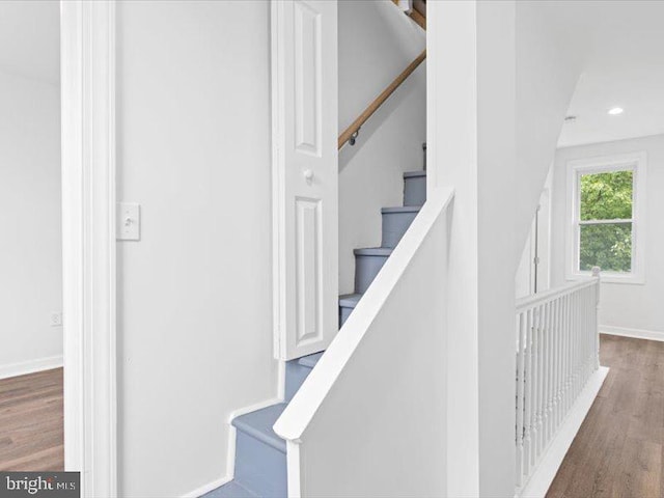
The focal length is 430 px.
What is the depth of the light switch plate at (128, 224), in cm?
149.8
